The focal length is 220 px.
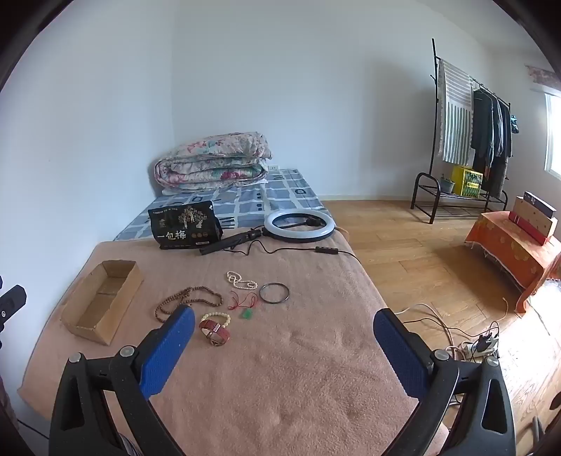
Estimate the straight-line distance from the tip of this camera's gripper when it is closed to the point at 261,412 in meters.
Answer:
0.26

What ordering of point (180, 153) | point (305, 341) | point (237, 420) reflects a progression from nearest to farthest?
1. point (237, 420)
2. point (305, 341)
3. point (180, 153)

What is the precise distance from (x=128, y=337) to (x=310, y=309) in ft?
1.39

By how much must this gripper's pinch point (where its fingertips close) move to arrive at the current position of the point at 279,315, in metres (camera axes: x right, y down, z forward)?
(-0.007, 0.116, 0.309)

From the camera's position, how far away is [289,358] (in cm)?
35.1

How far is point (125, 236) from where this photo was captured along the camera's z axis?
78.8 centimetres

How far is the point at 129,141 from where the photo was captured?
2.866 ft

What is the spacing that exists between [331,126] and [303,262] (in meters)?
1.45

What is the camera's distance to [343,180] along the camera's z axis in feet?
5.98

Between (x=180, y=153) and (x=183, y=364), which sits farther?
(x=180, y=153)

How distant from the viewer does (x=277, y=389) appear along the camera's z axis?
0.30 meters

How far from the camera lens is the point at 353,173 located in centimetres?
179.3

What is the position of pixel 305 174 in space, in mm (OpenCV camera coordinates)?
(199, -586, 1763)

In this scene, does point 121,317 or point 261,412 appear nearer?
point 261,412

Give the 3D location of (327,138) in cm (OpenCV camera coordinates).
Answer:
(37.4, -87.5, 161.3)

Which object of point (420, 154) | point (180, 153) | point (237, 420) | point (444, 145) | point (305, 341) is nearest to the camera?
point (237, 420)

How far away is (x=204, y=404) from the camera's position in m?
0.27

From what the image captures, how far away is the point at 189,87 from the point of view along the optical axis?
1.26 metres

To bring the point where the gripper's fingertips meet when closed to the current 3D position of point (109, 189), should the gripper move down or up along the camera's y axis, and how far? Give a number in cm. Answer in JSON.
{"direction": "up", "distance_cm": 29.3}

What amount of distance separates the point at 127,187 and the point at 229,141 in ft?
2.10

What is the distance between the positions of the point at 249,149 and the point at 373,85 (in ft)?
4.25

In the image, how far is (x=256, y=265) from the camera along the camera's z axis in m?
0.59

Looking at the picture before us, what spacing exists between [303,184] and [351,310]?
1.02 m

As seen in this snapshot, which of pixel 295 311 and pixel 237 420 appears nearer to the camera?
pixel 237 420

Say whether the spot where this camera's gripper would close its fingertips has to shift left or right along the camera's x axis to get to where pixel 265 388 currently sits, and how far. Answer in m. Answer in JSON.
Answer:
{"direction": "left", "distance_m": 0.028}

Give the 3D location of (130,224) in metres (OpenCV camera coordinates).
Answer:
(-0.784, -0.100, 0.913)

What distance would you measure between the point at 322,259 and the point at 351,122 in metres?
1.50
